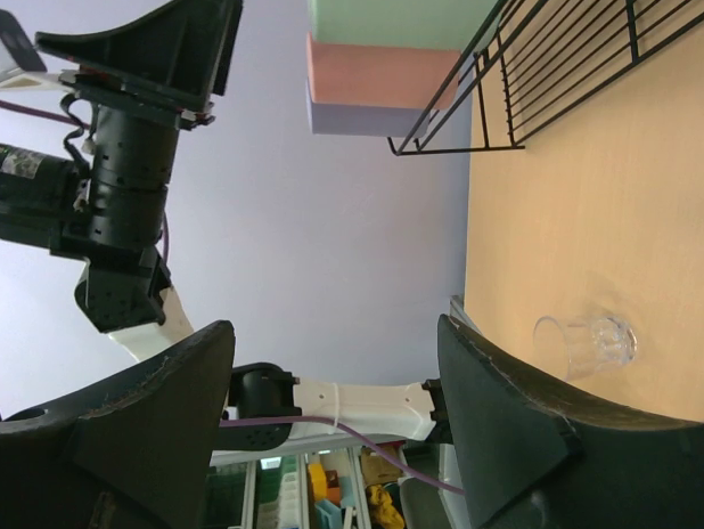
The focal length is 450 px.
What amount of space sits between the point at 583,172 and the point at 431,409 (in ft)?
1.147

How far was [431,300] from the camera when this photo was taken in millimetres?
896

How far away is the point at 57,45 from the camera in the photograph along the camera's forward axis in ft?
0.863

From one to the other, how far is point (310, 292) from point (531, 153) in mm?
466

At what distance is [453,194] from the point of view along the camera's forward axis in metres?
0.814

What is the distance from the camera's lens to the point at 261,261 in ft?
2.689

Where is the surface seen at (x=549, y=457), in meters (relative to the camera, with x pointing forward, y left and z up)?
(0.065, -0.029, -0.028)

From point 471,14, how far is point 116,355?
842 mm

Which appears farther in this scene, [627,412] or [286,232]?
[286,232]

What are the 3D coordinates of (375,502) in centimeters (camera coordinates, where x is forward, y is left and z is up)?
(254.3, -13.3, -135.3)

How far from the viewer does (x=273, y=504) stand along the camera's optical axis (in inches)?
103.35

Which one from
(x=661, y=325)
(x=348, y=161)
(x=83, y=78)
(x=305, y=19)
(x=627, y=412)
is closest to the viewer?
(x=627, y=412)

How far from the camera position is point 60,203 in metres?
0.326

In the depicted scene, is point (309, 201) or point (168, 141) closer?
point (168, 141)

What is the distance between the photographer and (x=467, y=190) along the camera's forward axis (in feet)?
2.672

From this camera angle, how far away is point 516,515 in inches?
3.09

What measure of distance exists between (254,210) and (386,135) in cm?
34.5
